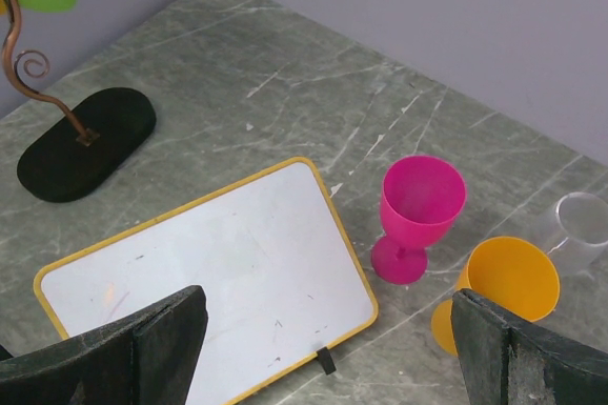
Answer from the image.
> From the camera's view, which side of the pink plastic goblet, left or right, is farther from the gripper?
Right
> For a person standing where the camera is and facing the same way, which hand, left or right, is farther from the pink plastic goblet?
Left
